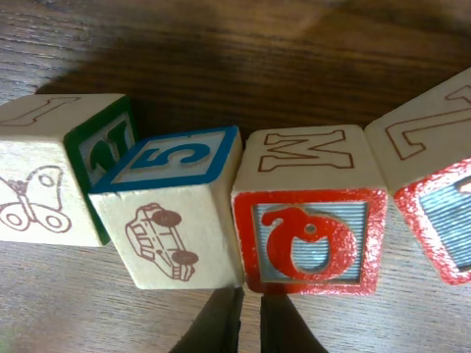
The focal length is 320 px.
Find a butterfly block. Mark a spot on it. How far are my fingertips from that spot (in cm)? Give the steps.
Where the fingertips would meet: pixel (247, 292), depth ≈ 9.5 cm
Butterfly block: pixel (27, 153), depth ≈ 6.7 cm
Ahead = object depth - fingertip depth = 6.7 - 9.5 = -2.8 cm
Right of the fingertips ≈ -4.7 cm
Down from the fingertips ≈ -4.0 cm
Straight-line distance = sqrt(ahead^2 + right^2 + down^2) = sqrt((-2.8)^2 + (-4.7)^2 + (-4.0)^2) = 6.8 cm
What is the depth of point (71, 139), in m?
0.067
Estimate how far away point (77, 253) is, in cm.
12.4
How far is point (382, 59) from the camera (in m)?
0.074
